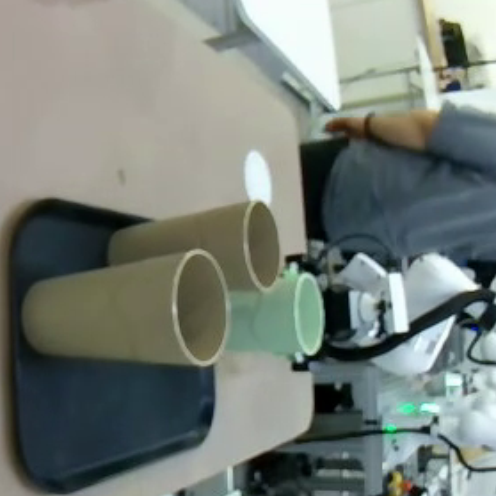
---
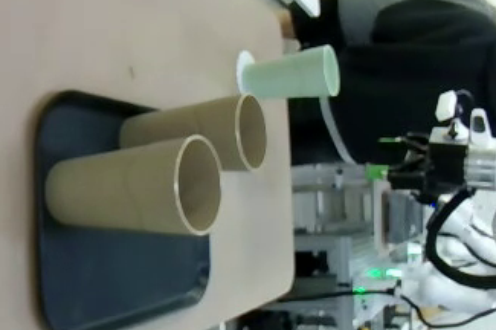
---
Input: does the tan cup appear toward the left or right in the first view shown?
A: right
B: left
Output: B
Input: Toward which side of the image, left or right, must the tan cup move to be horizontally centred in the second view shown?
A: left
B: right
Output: B
